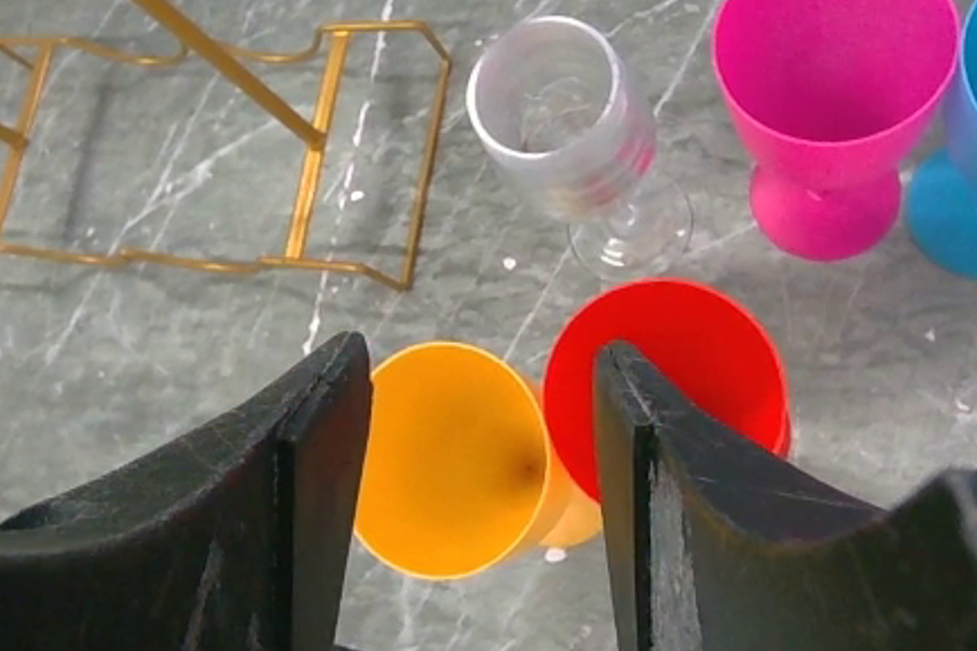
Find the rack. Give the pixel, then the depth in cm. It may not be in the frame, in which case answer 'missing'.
(x=160, y=7), 38 centimetres

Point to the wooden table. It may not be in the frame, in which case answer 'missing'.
missing

